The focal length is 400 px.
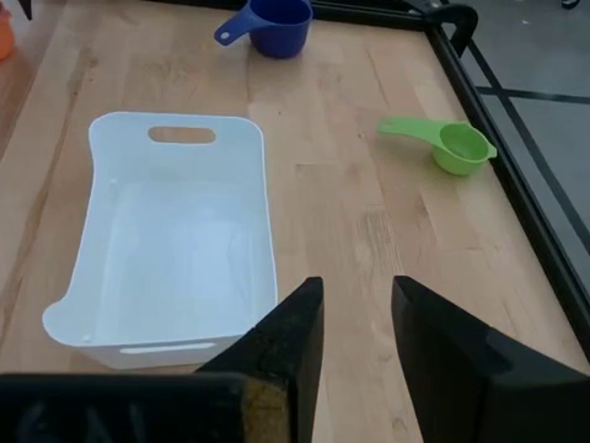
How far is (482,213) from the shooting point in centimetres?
44.0

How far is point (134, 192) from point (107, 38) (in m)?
0.261

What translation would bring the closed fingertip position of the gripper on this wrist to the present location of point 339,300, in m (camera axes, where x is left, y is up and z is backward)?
(-0.023, -0.052, -0.245)

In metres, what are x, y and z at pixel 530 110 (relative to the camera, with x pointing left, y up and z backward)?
(-1.362, 0.644, -2.208)

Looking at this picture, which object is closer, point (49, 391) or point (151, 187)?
point (49, 391)

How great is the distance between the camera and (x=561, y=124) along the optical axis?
2.170m

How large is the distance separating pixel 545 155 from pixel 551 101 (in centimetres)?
55.0

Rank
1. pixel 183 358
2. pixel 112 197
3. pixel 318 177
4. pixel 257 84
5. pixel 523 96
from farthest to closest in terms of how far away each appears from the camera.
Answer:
pixel 523 96 > pixel 257 84 > pixel 318 177 > pixel 112 197 > pixel 183 358

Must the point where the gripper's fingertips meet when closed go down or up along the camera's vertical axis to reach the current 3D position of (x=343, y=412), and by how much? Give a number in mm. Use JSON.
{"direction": "down", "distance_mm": 126}

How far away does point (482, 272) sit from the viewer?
0.393 metres

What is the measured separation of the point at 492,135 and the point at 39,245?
50.7cm

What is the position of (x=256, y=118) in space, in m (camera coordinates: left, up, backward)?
(0.045, 0.121, -0.474)

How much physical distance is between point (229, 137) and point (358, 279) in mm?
175

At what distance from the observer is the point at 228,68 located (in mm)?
520

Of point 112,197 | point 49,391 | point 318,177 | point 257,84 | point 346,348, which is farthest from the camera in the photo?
point 257,84

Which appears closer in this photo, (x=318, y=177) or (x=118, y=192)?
(x=118, y=192)

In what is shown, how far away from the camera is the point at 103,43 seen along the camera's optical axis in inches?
20.10

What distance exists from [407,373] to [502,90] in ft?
8.612

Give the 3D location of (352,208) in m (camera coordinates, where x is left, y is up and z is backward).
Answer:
(-0.061, 0.014, -0.416)

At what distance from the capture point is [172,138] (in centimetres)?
40.5

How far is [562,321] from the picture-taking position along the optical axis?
0.373 metres

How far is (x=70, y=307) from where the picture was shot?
266 millimetres

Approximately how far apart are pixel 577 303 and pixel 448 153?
202mm

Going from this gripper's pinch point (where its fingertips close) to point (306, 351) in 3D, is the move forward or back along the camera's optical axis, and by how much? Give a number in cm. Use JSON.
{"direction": "back", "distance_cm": 4.1}

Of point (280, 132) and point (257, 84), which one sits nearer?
point (280, 132)

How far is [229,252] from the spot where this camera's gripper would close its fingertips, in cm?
26.6

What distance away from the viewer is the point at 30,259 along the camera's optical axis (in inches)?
13.20
